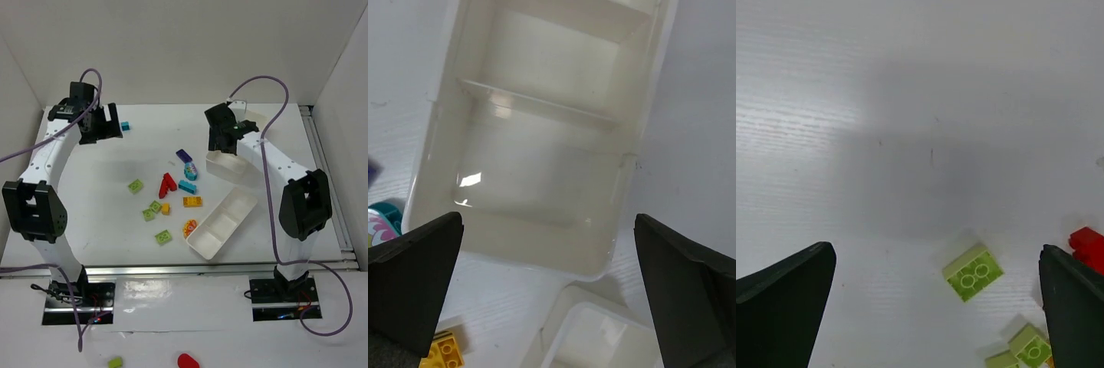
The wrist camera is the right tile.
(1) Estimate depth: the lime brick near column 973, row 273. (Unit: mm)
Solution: Close to 333 mm.
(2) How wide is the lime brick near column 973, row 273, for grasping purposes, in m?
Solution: Around 0.047 m, I'd say.
